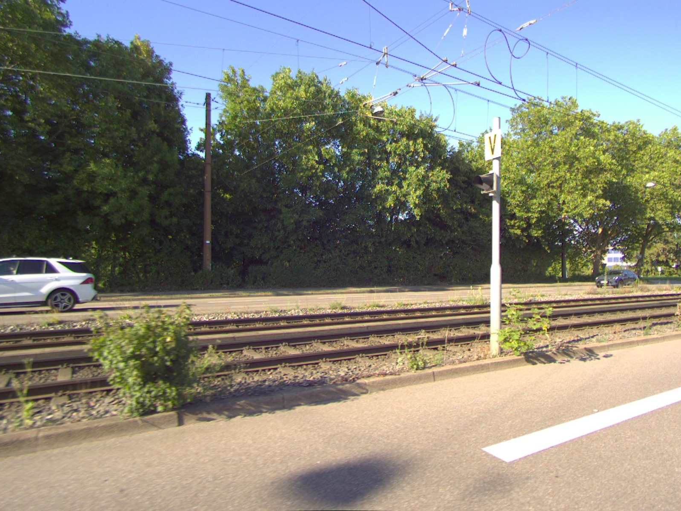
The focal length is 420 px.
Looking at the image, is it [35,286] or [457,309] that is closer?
[457,309]

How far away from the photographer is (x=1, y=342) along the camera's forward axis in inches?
301

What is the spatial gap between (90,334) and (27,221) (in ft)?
54.4

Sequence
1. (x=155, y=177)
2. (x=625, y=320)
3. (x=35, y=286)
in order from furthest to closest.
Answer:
(x=155, y=177)
(x=35, y=286)
(x=625, y=320)

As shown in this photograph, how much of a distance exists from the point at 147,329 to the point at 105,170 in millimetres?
14598

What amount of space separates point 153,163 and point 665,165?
166 ft

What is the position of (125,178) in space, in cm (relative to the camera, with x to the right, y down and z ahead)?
(-1071, -369, 2092)

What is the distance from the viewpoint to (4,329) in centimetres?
858

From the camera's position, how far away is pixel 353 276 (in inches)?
1231

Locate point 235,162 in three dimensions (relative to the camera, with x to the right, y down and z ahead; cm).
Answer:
(-748, -634, 2988)

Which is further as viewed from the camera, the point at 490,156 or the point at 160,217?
the point at 160,217

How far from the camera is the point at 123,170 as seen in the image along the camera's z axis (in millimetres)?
22493

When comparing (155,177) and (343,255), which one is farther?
(343,255)

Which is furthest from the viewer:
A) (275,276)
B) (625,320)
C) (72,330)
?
(275,276)

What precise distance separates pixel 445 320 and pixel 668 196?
153 feet

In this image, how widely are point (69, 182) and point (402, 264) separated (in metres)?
23.0

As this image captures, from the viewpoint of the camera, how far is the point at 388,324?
9.05 m

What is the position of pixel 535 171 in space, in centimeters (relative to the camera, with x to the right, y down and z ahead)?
(1919, -793, 4128)

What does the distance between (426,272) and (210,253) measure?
17.6m

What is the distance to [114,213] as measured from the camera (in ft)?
67.4

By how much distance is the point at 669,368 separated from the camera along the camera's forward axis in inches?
236

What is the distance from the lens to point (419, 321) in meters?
10.1

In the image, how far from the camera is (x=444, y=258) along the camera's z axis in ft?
119
